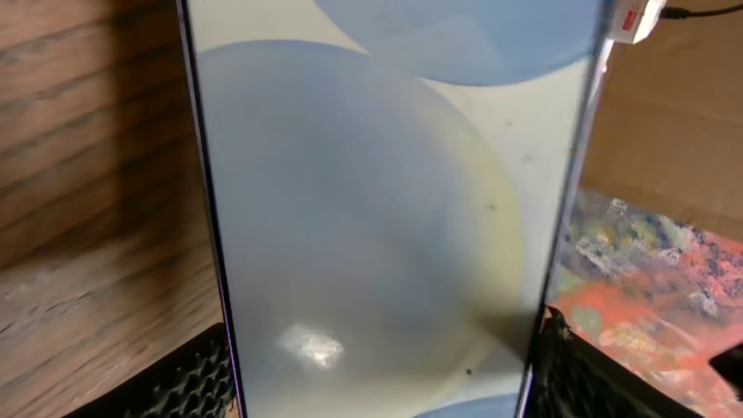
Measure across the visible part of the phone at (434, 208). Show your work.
True span ≈ 7.4 cm
Opposite edges: (208, 208), (568, 208)
Apparent span = 568 − 208 = 360 px
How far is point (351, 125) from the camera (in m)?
0.070
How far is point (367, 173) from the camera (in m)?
0.074
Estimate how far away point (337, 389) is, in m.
0.097
